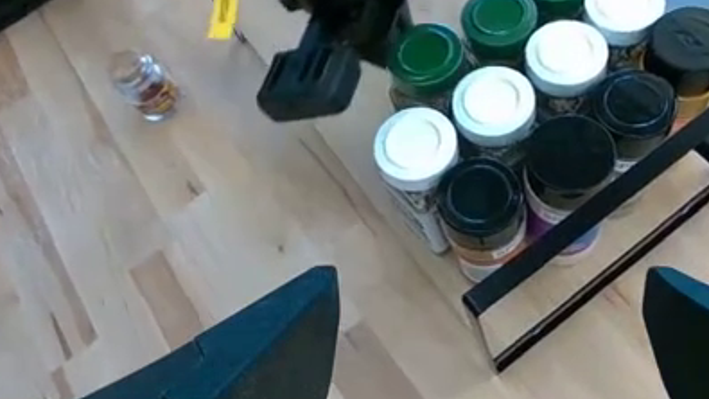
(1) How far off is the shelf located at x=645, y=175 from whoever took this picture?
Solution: 237 millimetres
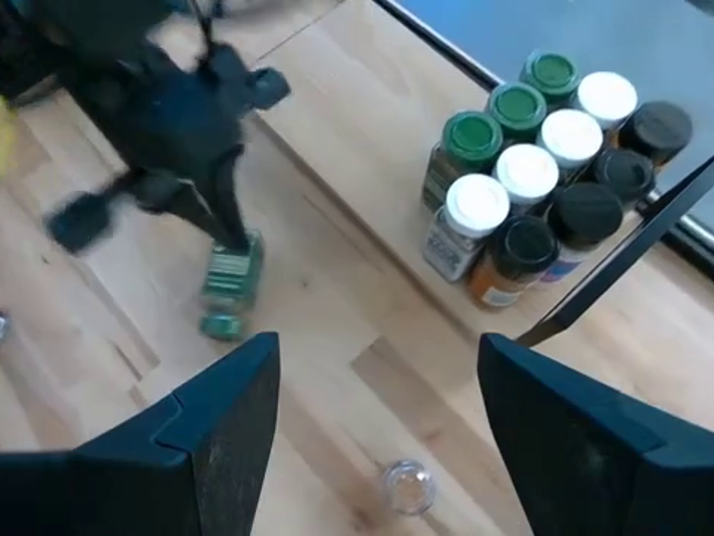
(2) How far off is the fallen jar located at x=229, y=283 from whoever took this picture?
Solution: 448 millimetres
